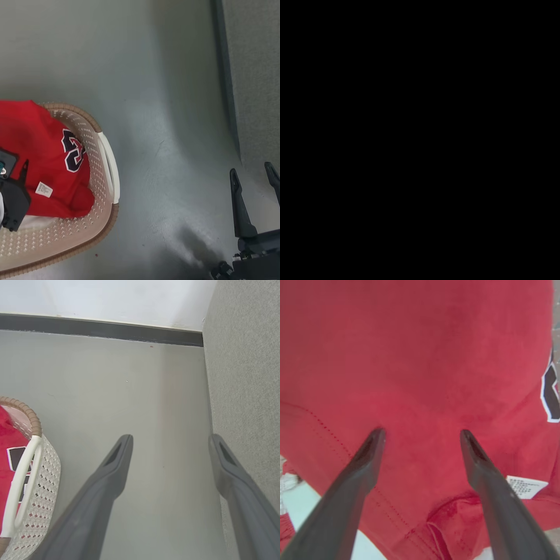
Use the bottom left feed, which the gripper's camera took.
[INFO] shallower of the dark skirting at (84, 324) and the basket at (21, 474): the basket
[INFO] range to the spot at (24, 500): 0.223m
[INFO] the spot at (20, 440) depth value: 0.318m
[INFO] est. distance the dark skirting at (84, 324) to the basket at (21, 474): 0.453m
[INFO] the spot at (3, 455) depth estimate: 0.298m
